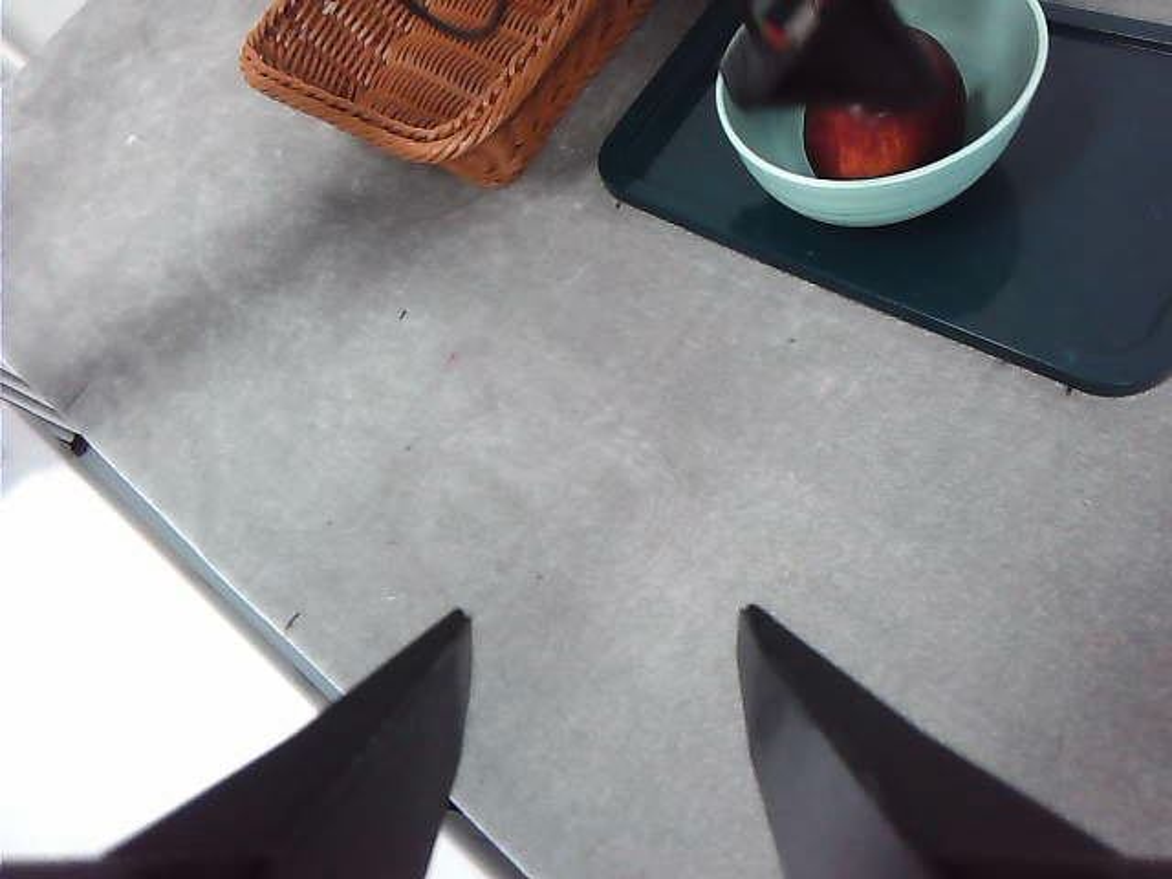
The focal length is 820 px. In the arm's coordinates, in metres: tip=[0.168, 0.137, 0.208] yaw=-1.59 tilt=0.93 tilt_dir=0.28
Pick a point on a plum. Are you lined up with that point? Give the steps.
Plum: pixel (861, 132)
Where the gripper would land, going straight down: (797, 779)
Gap right in the image: about 0.055 m
Gap up in the image: about 0.221 m
Image right, in the arm's axes = (cos(yaw), sin(yaw)) = (cos(-1.59), sin(-1.59)) = (-0.019, -1.000)
Image up, in the arm's axes = (-sin(yaw), cos(yaw)) = (1.000, -0.019)
Move = gap right * image right + gap up * image up = 0.055 * (-0.019, -1.000) + 0.221 * (1.000, -0.019) = (0.220, -0.059) m
Goal = tip + move = (0.168, 0.137) + (0.220, -0.059) = (0.388, 0.078) m
Length of the move = sqrt(0.220^2 + (-0.059)^2) = 0.228 m
Lined up (within 0.02 m)? 0.228 >= 0.02, so no
